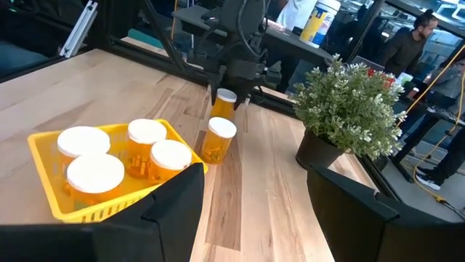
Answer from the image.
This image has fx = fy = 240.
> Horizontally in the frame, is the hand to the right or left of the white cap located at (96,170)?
right
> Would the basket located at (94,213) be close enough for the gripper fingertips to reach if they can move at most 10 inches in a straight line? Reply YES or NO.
YES
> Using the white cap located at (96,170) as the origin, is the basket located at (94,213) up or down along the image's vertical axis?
down
